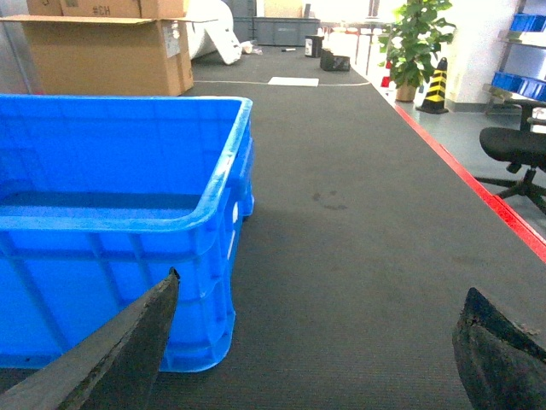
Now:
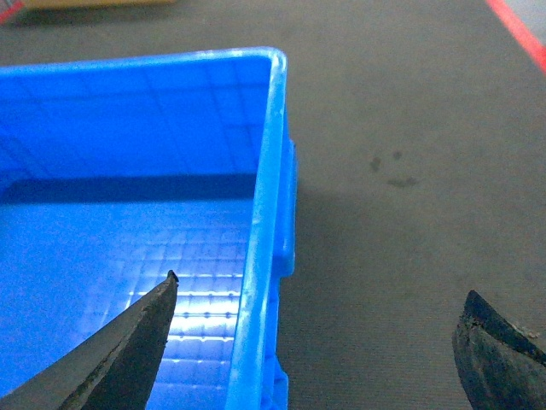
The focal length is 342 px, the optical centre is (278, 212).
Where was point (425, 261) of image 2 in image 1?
[348, 250]
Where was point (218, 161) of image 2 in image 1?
[194, 178]
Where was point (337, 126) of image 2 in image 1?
[289, 176]
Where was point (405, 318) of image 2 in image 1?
[330, 281]
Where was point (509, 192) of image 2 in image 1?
[413, 215]
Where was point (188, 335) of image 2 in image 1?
hidden
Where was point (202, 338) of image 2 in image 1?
hidden
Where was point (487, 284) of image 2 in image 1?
[393, 263]
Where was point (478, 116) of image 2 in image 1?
[393, 175]
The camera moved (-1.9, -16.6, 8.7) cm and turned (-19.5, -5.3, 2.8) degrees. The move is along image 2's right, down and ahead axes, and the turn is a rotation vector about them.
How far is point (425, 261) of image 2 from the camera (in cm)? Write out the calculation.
Match in image 1: (348, 250)
Lens distortion: small
With the camera's turn undone = (348, 250) rotated by (19.5, 5.3, -2.8) degrees = (383, 127)
Disparity in y = 127 − 261 = -134 px
Pixels from centre = 127 − 212 = -85 px
Depth = (focal length × move down − pixels from centre × move ahead) / disparity = (342 × (-16.6) − (-85) × 8.7) / (-134) = (-5677.2 − (-739.5)) / (-134) = -4937.7 / (-134) = 36.8 cm
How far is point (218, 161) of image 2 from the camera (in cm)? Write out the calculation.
Match in image 1: (194, 178)
Lens distortion: small
With the camera's turn undone = (194, 178) rotated by (19.5, 5.3, -2.8) degrees = (216, 57)
Disparity in y = 57 − 161 = -104 px
Pixels from centre = 57 − 212 = -155 px
Depth = (focal length × move down − pixels from centre × move ahead) / disparity = (342 × (-16.6) − (-155) × 8.7) / (-104) = (-5677.2 − (-1348.5)) / (-104) = -4328.7 / (-104) = 41.6 cm
